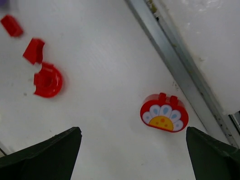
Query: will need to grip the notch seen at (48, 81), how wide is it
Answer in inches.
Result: 1.6 in
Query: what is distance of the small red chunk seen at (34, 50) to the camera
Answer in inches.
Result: 9.5 in
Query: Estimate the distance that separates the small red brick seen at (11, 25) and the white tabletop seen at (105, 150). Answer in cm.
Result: 22.3 cm
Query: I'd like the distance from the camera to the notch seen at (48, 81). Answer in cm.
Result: 25.4 cm
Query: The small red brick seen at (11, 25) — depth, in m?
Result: 0.239 m
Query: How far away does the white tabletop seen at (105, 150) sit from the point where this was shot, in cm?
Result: 29.5 cm
